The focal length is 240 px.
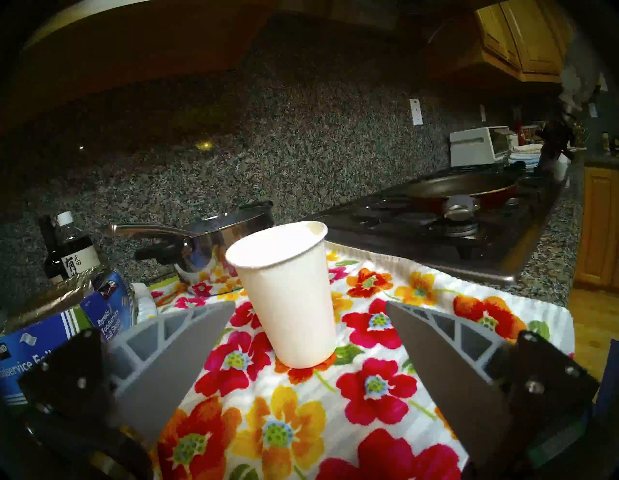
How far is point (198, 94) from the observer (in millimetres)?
526

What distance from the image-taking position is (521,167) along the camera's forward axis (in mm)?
734

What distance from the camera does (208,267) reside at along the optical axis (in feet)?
1.13

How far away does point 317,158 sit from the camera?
0.73 meters

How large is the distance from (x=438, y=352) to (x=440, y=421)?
9.0 centimetres

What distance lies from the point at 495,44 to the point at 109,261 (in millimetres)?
1626

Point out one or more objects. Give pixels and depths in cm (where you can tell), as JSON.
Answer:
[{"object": "white water cup", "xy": [288, 295]}, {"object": "pot", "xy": [462, 188], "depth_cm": 48.3}]

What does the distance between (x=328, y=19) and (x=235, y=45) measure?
0.39 m

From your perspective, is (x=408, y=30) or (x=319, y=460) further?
(x=408, y=30)

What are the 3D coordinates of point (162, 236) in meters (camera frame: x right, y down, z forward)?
(-0.187, -0.006, 0.285)

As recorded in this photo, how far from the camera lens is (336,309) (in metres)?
0.26

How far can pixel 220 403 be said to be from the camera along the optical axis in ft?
0.55

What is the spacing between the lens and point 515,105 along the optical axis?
156.0 cm

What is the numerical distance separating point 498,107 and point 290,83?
5.877ft

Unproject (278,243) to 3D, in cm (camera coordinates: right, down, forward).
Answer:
(-2.8, 0.3, 21.4)

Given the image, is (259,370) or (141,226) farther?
(141,226)

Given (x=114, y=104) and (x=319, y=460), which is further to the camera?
(x=114, y=104)

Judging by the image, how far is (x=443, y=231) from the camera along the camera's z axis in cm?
34.5
